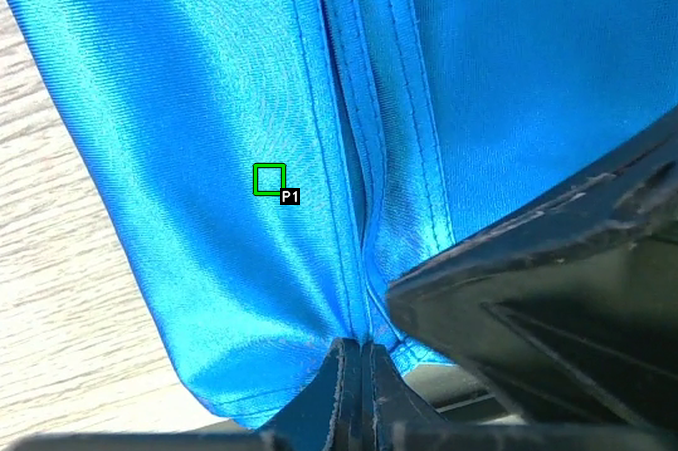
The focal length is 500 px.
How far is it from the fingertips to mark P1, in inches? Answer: 2.3
